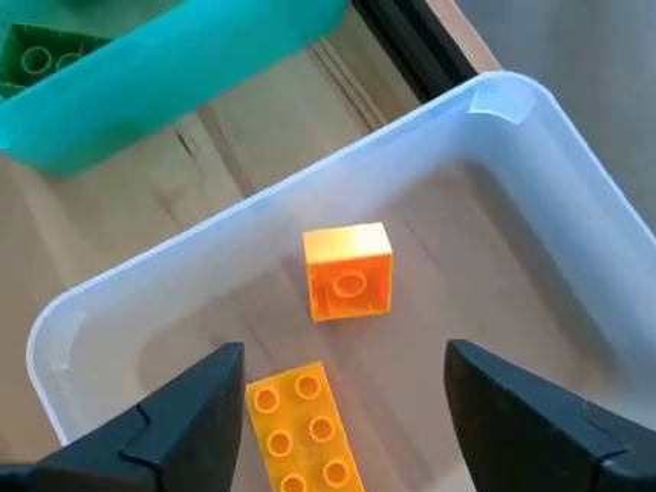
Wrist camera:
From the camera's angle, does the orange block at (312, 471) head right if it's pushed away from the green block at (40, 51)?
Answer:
Yes
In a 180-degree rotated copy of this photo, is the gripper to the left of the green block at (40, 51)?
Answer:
Yes
